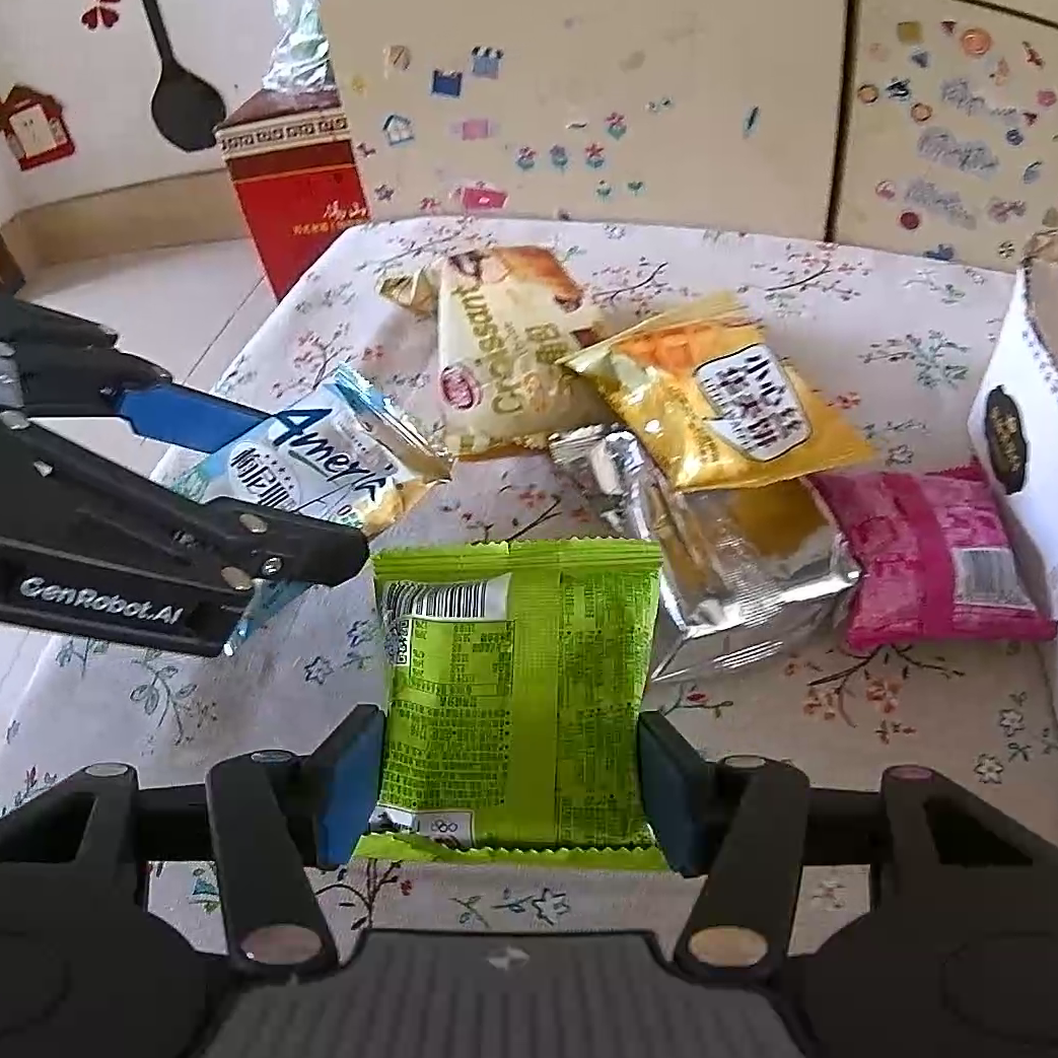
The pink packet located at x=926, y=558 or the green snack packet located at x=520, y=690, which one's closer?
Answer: Pretty sure it's the green snack packet.
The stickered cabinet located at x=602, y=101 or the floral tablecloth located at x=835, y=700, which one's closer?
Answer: Pretty sure it's the floral tablecloth.
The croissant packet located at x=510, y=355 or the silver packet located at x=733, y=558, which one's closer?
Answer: Pretty sure it's the silver packet.
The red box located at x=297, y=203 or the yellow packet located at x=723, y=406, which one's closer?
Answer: Pretty sure it's the yellow packet.
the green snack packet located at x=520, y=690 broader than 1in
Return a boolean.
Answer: true
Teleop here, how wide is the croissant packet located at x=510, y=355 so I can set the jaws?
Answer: Best guess: 5.3cm.
